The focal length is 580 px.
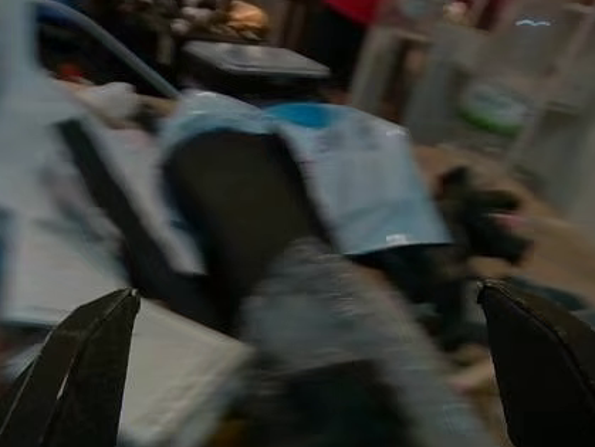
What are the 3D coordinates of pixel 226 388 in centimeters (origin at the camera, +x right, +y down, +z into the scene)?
(-2.7, 6.1, 21.3)

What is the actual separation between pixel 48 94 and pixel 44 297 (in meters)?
0.146

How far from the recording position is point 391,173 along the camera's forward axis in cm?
42.1

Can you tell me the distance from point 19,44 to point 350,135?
0.240 m

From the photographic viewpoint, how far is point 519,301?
0.322ft

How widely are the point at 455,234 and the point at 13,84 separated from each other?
30.0cm

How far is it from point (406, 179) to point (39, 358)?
36.3 cm

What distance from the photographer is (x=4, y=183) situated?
0.895 ft

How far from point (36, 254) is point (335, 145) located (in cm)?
26.5

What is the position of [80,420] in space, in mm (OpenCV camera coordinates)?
(-30, 27, 77)

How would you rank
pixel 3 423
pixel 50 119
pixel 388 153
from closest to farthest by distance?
pixel 3 423
pixel 50 119
pixel 388 153

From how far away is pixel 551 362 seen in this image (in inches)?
3.34

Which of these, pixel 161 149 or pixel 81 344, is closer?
pixel 81 344

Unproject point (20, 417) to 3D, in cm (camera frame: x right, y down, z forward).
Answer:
(-3.4, 2.4, 6.8)

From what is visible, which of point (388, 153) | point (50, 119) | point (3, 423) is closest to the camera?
point (3, 423)

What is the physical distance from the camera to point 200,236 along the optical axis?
304 mm

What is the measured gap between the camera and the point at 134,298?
4.23 inches

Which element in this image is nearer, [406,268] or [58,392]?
[58,392]

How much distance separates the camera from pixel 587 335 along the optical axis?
0.087m

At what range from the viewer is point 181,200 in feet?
1.065

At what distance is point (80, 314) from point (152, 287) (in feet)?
0.525

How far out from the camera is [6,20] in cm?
33.5

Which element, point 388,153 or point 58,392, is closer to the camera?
point 58,392
